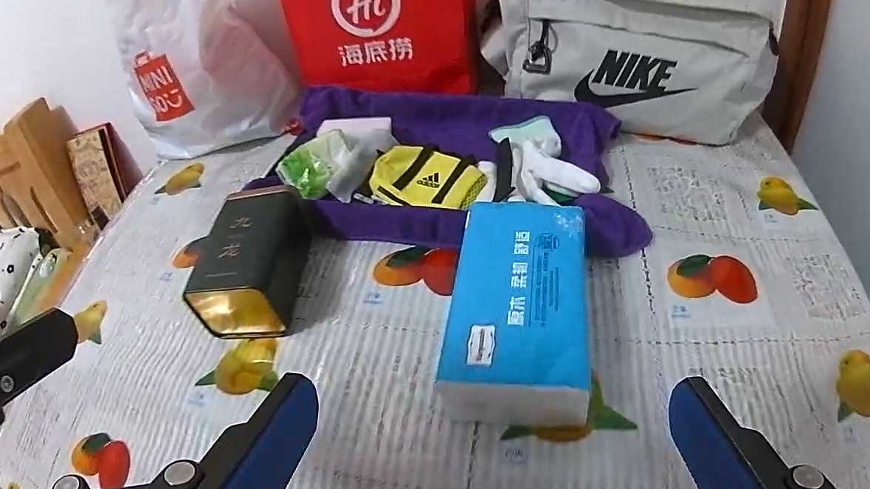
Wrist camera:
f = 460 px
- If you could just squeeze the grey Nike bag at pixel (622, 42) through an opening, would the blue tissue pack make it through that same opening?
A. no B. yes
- B.
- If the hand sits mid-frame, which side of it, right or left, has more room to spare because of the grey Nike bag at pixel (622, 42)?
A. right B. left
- B.
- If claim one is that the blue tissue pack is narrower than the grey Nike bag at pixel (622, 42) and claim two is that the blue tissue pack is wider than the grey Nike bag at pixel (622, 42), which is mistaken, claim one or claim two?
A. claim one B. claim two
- B.
